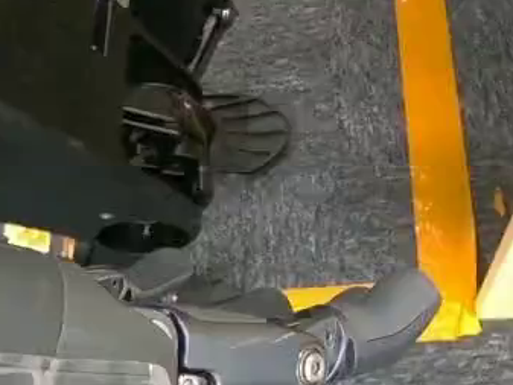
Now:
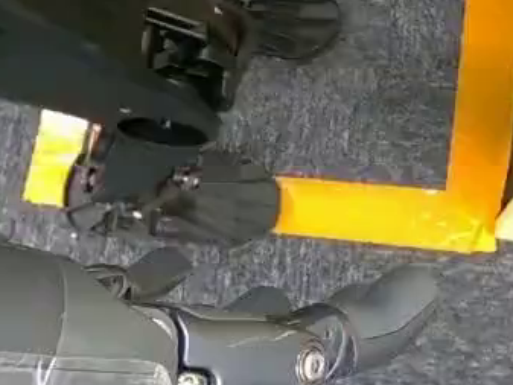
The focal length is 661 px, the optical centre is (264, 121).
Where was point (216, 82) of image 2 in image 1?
[193, 178]
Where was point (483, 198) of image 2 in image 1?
[457, 282]
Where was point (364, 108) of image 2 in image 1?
[325, 211]
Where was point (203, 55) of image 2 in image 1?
[178, 151]
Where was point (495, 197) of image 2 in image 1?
[469, 279]
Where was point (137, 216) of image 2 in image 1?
hidden
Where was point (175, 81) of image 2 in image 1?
[155, 178]
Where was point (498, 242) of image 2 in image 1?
[482, 323]
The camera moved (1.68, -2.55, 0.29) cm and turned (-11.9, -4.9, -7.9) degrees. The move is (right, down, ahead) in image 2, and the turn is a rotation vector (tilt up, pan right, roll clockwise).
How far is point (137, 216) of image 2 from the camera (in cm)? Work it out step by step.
Same point in image 1: hidden, so can't triangulate
Depth ≈ 69.3 cm
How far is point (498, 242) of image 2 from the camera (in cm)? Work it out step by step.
Same point in image 1: (482, 323)
Lens distortion: small
Without the rotation = (482, 323) rotated by (11.9, 4.9, 7.9) degrees = (515, 215)
Shift in y = 215 - 242 = -27 px
Pixels from centre = 215 - 121 = 94 px
Depth = (focal length * move down - pixels from centre * move ahead) / shift = (661 * (-2.55) - 94 * 0.29) / (-27) = (-1685.55 - 27.26) / (-27) = -1712.81 / (-27) = 63.4 cm
